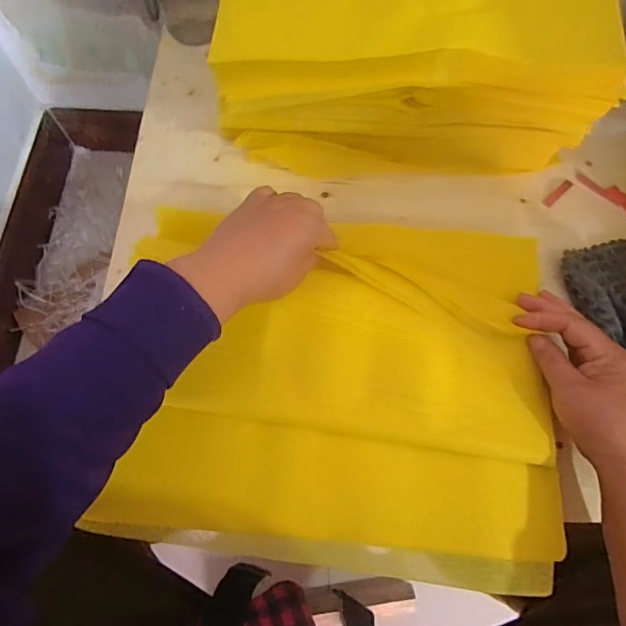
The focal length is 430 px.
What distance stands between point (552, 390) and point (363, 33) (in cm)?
33.2

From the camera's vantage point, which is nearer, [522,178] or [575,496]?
[575,496]

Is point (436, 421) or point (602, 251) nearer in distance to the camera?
point (436, 421)

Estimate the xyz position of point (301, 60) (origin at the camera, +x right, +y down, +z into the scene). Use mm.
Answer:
(-10, -208, 342)

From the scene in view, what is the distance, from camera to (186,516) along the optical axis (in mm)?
327

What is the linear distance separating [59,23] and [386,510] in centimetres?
87.8

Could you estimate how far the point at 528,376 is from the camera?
35.4 centimetres

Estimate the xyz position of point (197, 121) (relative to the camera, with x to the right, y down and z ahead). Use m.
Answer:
(-0.135, -0.226, 0.492)

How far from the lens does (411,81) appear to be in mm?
360

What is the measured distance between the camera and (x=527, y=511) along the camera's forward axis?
0.333m

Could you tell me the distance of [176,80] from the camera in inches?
20.04

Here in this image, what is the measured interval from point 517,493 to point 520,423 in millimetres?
53

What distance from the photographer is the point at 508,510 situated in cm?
33.2

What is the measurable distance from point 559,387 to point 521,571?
5.39 inches

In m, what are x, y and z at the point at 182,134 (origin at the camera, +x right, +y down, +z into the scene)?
(-0.151, -0.207, 0.485)

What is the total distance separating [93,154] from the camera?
97.6cm

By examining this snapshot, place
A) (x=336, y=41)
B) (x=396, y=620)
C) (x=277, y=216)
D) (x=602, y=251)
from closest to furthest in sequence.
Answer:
(x=277, y=216)
(x=336, y=41)
(x=602, y=251)
(x=396, y=620)

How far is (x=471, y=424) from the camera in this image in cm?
34.7

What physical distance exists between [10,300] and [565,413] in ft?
2.897

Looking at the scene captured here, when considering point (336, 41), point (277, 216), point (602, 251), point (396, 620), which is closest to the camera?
point (277, 216)

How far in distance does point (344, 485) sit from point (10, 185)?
811 mm

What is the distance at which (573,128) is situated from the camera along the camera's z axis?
382 millimetres

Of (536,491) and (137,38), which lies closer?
(536,491)
